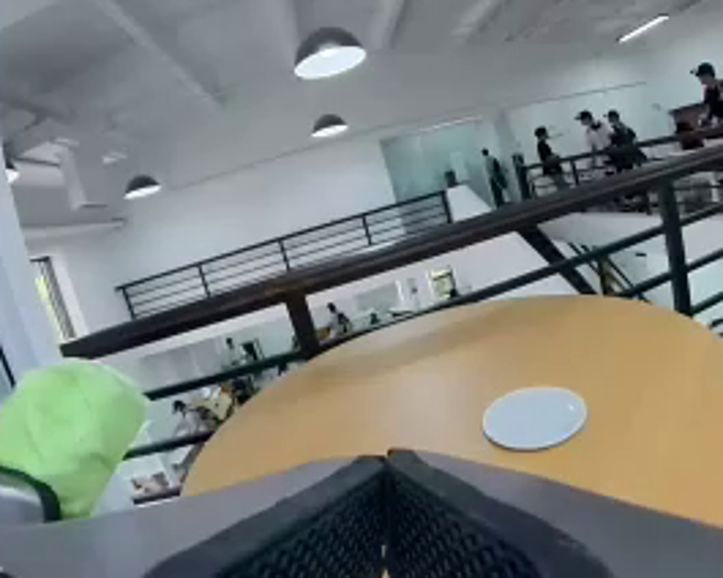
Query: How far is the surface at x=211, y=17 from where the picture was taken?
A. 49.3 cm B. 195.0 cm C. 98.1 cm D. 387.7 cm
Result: D
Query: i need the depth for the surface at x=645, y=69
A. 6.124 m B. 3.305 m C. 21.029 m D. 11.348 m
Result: A
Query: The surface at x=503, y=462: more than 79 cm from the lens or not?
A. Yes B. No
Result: B
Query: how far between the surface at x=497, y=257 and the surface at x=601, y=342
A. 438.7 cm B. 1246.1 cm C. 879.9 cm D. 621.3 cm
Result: A
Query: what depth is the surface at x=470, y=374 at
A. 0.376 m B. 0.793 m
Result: B
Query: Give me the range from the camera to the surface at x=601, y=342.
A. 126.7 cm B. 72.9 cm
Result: B
